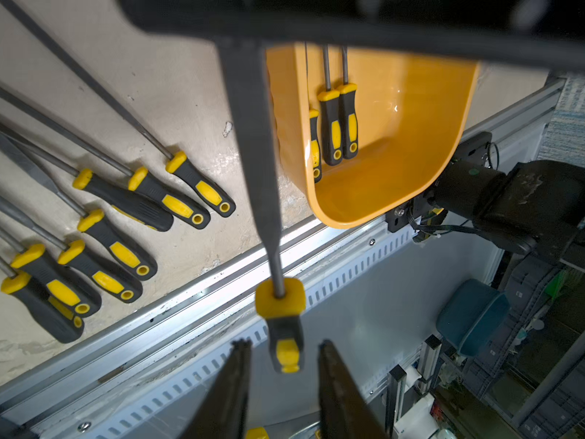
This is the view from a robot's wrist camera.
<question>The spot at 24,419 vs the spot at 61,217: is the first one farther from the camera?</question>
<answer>Yep</answer>
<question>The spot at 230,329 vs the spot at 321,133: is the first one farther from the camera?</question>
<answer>Yep</answer>
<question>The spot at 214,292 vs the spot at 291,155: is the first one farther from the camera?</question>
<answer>Yep</answer>
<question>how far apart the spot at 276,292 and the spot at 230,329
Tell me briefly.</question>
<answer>Approximately 8.3 in.</answer>
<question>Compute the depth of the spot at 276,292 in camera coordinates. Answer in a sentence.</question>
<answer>It's 3.1 in away.</answer>
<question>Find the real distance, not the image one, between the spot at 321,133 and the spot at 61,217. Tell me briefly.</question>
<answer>7.5 in</answer>
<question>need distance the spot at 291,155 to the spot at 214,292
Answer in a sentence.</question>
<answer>I get 5.7 in.</answer>
